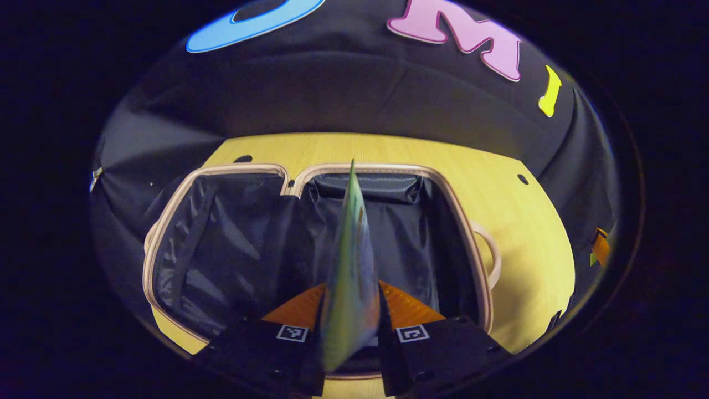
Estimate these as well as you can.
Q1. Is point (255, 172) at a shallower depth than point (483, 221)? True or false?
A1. True

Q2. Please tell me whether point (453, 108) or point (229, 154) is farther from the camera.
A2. Point (229, 154)

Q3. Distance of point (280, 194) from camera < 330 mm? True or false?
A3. True

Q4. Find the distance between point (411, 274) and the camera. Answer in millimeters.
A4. 208 mm

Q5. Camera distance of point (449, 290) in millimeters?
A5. 175 mm

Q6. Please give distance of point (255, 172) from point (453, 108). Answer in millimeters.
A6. 441 mm

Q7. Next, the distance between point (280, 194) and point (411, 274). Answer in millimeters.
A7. 210 mm

